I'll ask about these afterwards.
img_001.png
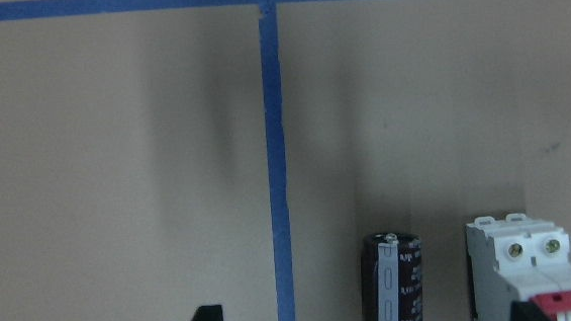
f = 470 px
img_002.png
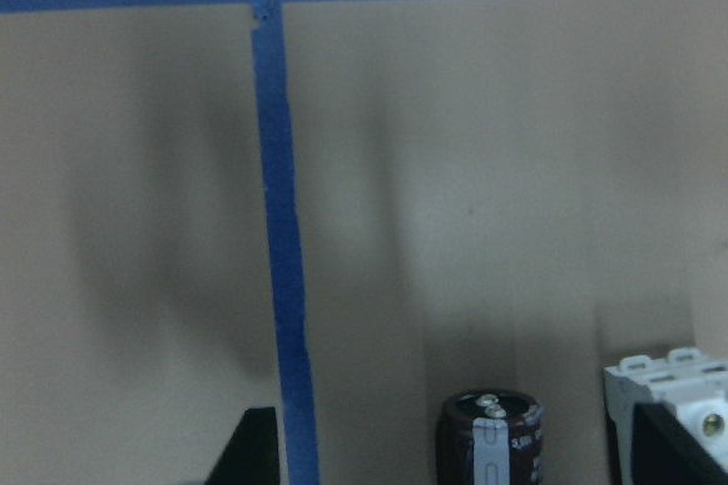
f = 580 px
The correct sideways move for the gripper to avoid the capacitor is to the left.
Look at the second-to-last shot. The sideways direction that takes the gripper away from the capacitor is left.
